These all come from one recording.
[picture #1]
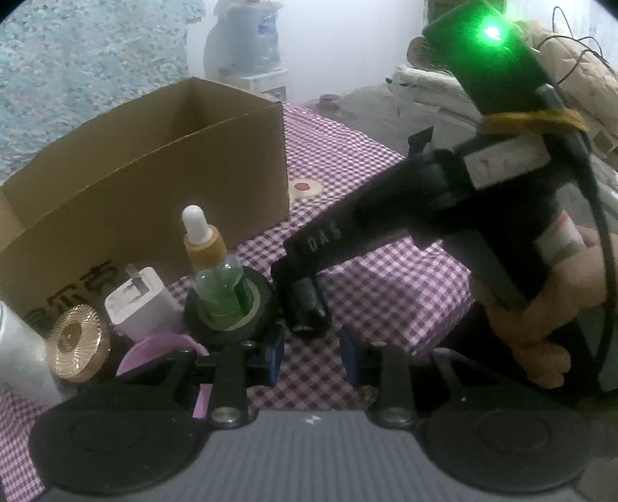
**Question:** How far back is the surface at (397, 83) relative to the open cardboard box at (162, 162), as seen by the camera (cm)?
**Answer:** Approximately 43.2 centimetres.

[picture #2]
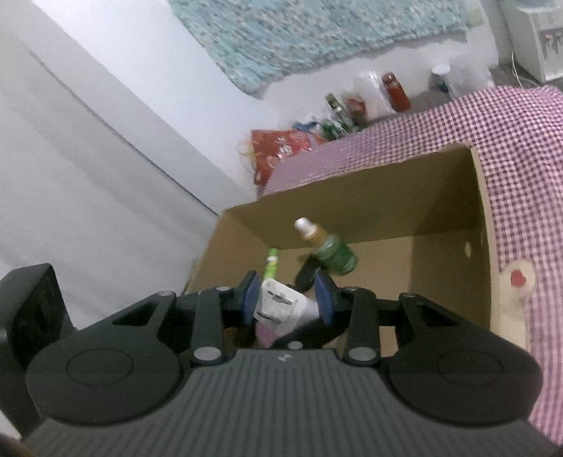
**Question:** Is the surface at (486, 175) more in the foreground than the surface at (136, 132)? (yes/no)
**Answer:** Yes.

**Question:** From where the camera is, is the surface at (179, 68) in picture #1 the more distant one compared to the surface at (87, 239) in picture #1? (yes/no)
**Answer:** Yes.

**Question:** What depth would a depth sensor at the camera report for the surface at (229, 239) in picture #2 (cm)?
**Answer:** Approximately 37.3 centimetres.

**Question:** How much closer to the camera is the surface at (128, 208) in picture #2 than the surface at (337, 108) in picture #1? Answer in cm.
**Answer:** 61.2 centimetres.

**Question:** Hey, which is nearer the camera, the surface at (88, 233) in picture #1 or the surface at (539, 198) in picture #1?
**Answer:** The surface at (539, 198) in picture #1.

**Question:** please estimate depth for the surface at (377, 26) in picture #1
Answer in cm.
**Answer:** Approximately 159.5 centimetres.

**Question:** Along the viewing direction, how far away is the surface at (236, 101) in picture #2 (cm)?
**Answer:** Approximately 127.0 centimetres.

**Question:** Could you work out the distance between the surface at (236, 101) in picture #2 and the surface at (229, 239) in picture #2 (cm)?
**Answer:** Approximately 111.1 centimetres.

